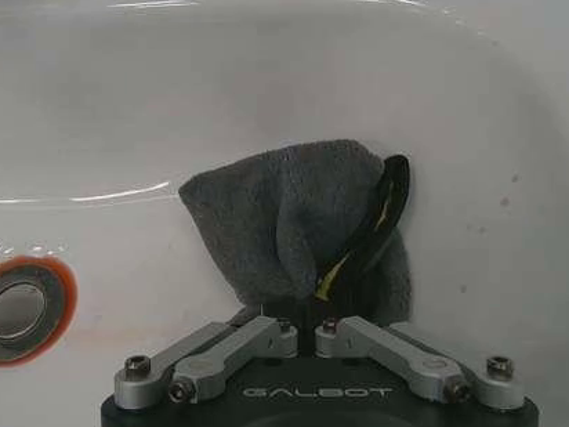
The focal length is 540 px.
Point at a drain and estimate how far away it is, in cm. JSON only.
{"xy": [17, 314], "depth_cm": 30.9}
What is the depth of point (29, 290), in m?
0.32
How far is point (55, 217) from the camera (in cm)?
32.7
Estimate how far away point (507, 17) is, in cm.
21.7
